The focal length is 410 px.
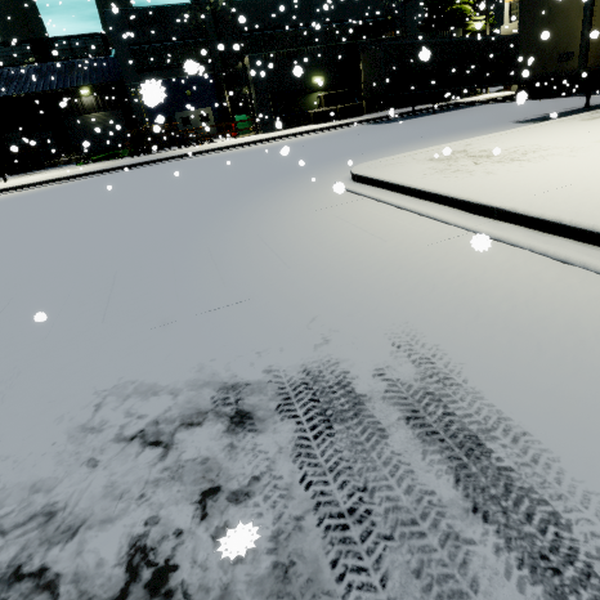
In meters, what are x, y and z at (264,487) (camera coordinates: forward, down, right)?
(2.42, 1.02, -0.19)

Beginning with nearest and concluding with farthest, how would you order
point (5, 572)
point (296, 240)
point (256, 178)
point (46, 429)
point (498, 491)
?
1. point (498, 491)
2. point (5, 572)
3. point (46, 429)
4. point (296, 240)
5. point (256, 178)

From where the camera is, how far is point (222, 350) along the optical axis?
3.77 metres

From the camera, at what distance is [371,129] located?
20.9 m

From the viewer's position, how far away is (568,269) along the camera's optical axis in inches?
155

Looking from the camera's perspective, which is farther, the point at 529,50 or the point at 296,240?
the point at 529,50

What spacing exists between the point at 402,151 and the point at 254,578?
1255cm

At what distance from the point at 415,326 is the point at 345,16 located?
39.3 m

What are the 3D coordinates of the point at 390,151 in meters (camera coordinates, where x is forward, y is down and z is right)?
(12.87, -4.89, 2.97)

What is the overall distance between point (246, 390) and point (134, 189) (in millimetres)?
13286

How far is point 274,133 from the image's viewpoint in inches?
1045

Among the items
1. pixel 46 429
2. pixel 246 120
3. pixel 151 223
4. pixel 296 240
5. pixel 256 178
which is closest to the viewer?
pixel 46 429

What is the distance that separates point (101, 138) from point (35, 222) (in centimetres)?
3171

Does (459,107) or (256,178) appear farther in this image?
(459,107)

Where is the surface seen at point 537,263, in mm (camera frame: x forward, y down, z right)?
(4175, -397, 2483)

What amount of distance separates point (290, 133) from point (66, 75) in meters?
22.1

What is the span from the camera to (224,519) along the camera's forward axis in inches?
90.4

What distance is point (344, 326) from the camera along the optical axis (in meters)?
3.75

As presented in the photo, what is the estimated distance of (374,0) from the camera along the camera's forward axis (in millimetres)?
33778

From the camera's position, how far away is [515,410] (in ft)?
8.36

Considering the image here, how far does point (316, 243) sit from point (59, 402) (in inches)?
143

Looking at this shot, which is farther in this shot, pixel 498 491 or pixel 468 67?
pixel 468 67

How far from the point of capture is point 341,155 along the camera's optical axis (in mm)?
13907
